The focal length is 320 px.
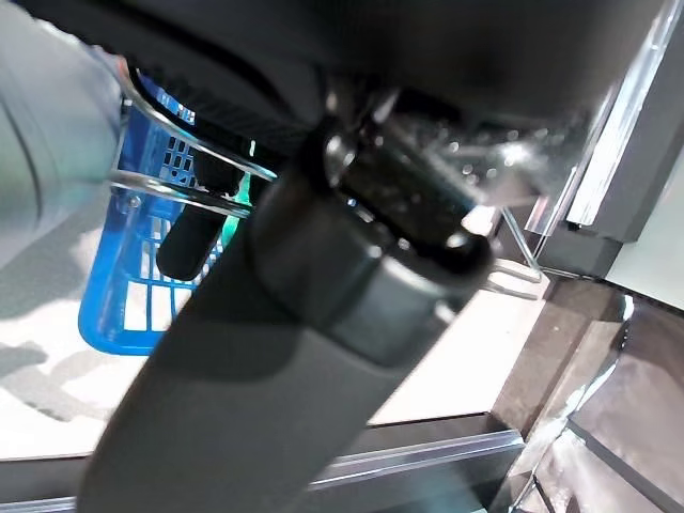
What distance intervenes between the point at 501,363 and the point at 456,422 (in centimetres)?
25.0

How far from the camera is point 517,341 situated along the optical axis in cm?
108.9

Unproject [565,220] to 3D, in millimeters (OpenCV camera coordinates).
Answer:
(476, -116, 688)

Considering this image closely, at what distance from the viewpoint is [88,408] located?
59.5cm

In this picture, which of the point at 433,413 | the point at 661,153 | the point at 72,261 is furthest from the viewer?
the point at 433,413

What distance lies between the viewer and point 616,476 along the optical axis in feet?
3.281

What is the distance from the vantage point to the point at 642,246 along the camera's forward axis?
0.795 m

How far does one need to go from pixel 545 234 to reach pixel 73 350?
925mm

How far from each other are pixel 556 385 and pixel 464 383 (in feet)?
0.895

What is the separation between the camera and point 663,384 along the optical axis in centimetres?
94.6

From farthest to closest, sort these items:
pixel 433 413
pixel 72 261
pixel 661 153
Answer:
1. pixel 433 413
2. pixel 661 153
3. pixel 72 261

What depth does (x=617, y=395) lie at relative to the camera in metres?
1.034

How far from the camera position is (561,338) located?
100.6cm

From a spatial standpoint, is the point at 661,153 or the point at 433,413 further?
the point at 433,413

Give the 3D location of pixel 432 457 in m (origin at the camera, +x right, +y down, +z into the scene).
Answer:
(0.243, 0.498, 0.881)

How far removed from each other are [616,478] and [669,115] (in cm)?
104.8

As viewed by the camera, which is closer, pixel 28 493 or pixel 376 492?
pixel 28 493

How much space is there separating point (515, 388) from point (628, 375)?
1.110 ft

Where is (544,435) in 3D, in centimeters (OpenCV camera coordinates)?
(68.3, 54.4, 109.2)

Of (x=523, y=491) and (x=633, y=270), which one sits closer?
(x=633, y=270)

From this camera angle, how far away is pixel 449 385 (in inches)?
40.52

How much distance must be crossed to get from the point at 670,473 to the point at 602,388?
0.271 m

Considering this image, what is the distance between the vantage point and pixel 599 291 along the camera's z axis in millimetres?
931
